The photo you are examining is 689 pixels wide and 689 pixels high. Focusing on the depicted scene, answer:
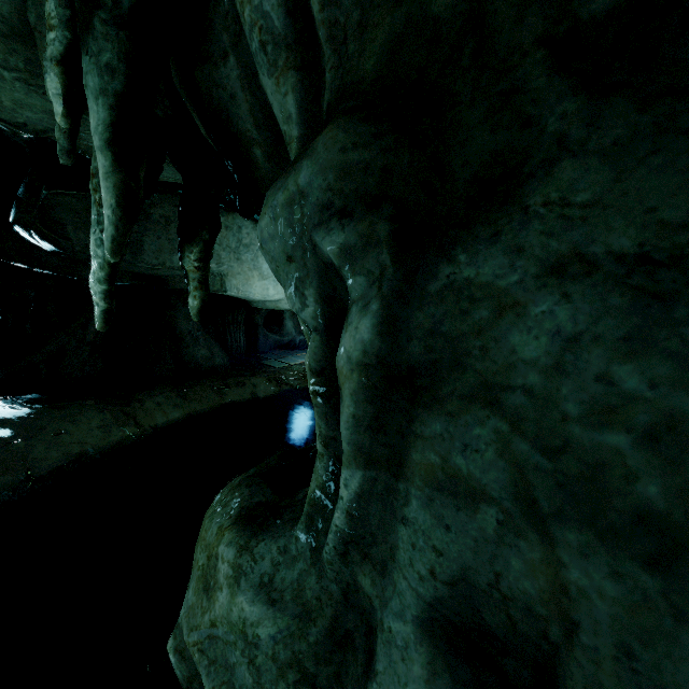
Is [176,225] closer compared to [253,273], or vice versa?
[176,225]

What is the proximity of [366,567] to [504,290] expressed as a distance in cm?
103

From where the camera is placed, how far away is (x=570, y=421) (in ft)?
2.26

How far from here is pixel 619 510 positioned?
1.99 ft

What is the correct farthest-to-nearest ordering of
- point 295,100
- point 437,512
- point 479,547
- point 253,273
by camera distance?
point 253,273 → point 295,100 → point 437,512 → point 479,547

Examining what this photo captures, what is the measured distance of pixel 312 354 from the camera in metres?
1.29

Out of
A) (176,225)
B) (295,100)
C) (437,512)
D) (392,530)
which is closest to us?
(437,512)

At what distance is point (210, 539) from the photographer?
5.59 ft

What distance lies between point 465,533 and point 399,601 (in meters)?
0.37

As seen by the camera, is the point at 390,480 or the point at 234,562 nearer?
the point at 390,480

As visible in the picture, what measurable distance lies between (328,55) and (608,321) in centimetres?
126

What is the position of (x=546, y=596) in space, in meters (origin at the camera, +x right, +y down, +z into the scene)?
(0.41, 0.51, 0.69)

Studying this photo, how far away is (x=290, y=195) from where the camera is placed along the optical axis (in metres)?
1.12

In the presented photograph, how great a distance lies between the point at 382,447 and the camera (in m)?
1.05

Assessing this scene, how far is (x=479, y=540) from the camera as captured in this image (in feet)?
2.70

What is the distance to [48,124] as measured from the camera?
298 cm

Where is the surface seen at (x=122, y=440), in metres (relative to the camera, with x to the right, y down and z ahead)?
(-4.04, 1.75, 6.26)

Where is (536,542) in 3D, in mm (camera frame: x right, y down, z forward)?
(397, 409, 712)

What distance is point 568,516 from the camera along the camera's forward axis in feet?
2.18

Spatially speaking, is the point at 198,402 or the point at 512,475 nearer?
the point at 512,475

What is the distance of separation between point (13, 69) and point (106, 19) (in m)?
1.72

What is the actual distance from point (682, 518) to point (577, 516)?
6.0 inches

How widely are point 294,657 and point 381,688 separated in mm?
418
